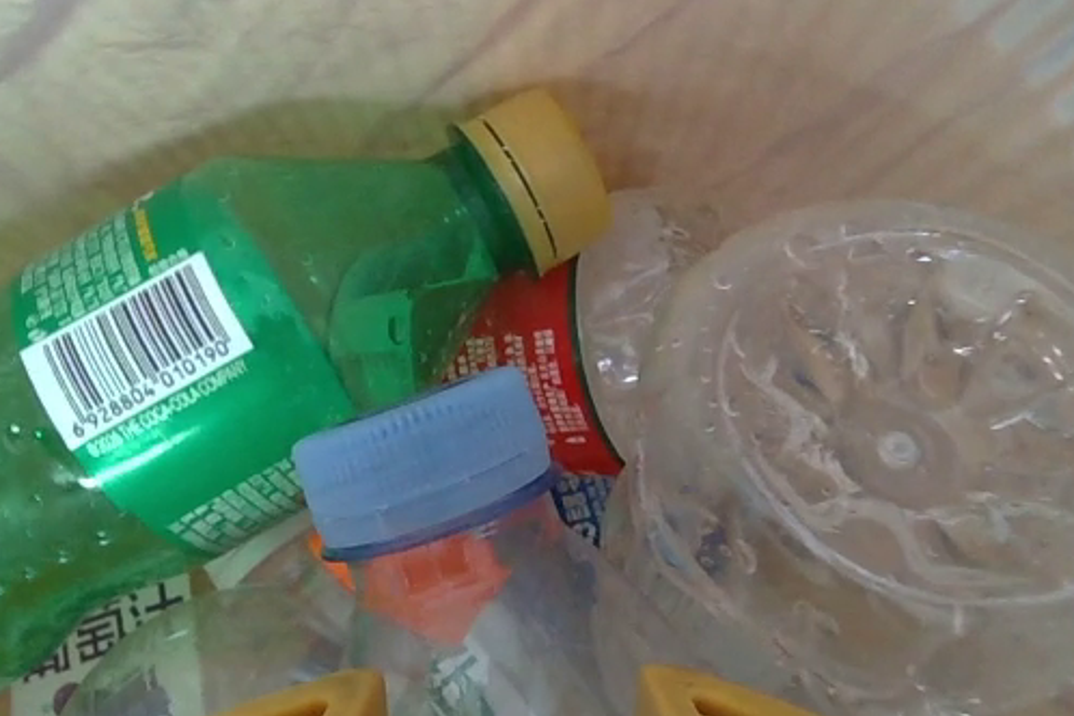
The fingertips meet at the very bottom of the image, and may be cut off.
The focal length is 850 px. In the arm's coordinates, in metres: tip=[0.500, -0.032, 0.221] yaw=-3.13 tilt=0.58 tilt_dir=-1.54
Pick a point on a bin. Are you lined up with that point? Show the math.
Bin: at (762, 50)
Spot straight below the gripper: (514, 679)
Offset right in the image ~ 0.036 m
Offset up in the image ~ 0.089 m
Image right, in the arm's axes = (cos(yaw), sin(yaw)) = (cos(-3.13), sin(-3.13)) = (-1.000, -0.012)
Image up, in the arm's axes = (-sin(yaw), cos(yaw)) = (0.012, -1.000)
Move = offset right * image right + offset up * image up = 0.036 * (-1.000, -0.012) + 0.089 * (0.012, -1.000) = (-0.035, -0.089) m
Goal = tip + move = (0.500, -0.032) + (-0.035, -0.089) = (0.465, -0.121) m
Distance to move = sqrt((-0.035)**2 + (-0.089)**2) = 0.096 m
Lined up (within 0.02 m)? 0.096 >= 0.02, so no
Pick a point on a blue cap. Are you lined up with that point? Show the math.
Blue cap: at (417, 469)
Spot straight below the gripper: (514, 679)
Offset right in the image ~ -0.011 m
Offset up in the image ~ 0.026 m
Image right, in the arm's axes = (cos(yaw), sin(yaw)) = (cos(-3.13), sin(-3.13)) = (-1.000, -0.012)
Image up, in the arm's axes = (-sin(yaw), cos(yaw)) = (0.012, -1.000)
Move = offset right * image right + offset up * image up = -0.011 * (-1.000, -0.012) + 0.026 * (0.012, -1.000) = (0.011, -0.026) m
Goal = tip + move = (0.500, -0.032) + (0.011, -0.026) = (0.511, -0.058) m
Distance to move = sqrt(0.011**2 + (-0.026)**2) = 0.028 m
Lined up (within 0.02 m)? 0.028 >= 0.02, so no
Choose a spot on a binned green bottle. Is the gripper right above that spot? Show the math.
Binned green bottle: at (91, 436)
Spot straight below the gripper: (514, 679)
Offset right in the image ~ -0.063 m
Offset up in the image ~ 0.033 m
Image right, in the arm's axes = (cos(yaw), sin(yaw)) = (cos(-3.13), sin(-3.13)) = (-1.000, -0.012)
Image up, in the arm's axes = (-sin(yaw), cos(yaw)) = (0.012, -1.000)
Move = offset right * image right + offset up * image up = -0.063 * (-1.000, -0.012) + 0.033 * (0.012, -1.000) = (0.063, -0.032) m
Goal = tip + move = (0.500, -0.032) + (0.063, -0.032) = (0.563, -0.064) m
Distance to move = sqrt(0.063**2 + (-0.032)**2) = 0.071 m
Lined up (within 0.02 m)? 0.071 >= 0.02, so no
